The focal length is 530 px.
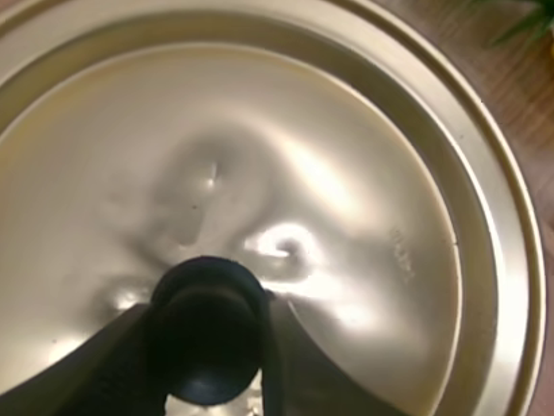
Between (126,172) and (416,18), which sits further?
(416,18)

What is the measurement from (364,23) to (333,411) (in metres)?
0.116

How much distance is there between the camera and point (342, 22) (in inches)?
5.82

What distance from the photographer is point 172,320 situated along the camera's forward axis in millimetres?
112

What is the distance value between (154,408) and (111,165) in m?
0.073

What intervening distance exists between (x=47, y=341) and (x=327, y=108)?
0.351 ft

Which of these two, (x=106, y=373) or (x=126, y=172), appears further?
(x=126, y=172)

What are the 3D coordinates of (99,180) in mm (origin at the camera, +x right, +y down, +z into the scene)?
(-52, -8, 154)

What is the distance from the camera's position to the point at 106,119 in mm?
153

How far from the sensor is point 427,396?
155 millimetres

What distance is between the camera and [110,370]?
86 millimetres

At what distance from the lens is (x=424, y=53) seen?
14.9 cm

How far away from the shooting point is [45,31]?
5.59 inches

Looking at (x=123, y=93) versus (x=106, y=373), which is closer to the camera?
(x=106, y=373)

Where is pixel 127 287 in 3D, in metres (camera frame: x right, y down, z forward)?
(-0.044, 0.024, 0.156)

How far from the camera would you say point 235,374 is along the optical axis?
0.113 meters

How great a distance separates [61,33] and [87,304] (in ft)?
0.254
